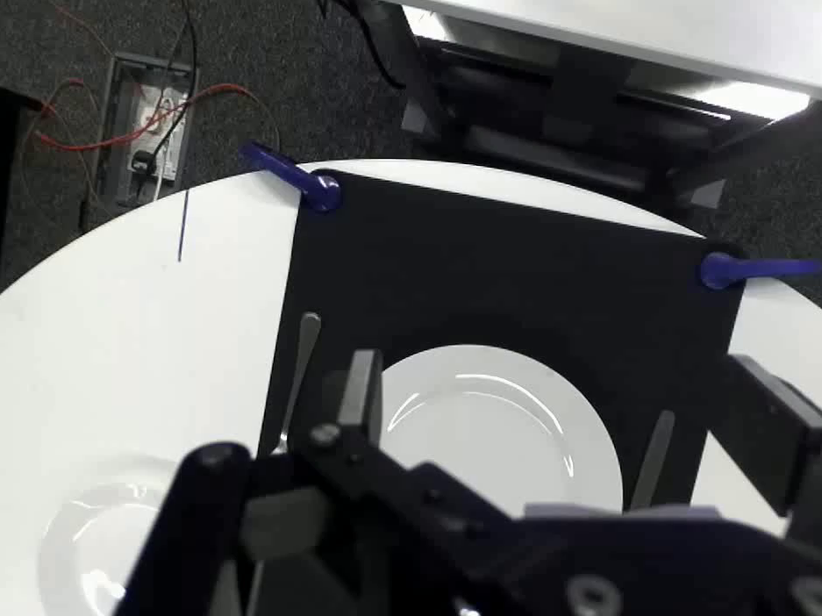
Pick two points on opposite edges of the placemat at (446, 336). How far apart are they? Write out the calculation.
Actual size ~ 36.4 cm
Opposite edges: (282, 308), (708, 381)
Apparent size = sqrt((708 - 282)**2 + (381 - 308)**2) = 432 px
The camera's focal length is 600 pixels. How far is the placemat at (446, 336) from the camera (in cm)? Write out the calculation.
Distance = focal length * actual size / apparent size = 600 * 36.4 / 432 = 50.6 cm
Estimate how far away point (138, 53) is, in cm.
132.9
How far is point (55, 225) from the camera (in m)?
1.378
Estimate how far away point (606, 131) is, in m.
1.144
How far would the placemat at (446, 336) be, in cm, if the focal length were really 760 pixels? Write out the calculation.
Distance = focal length * actual size / apparent size = 760 * 36.4 / 432 = 64.0 cm
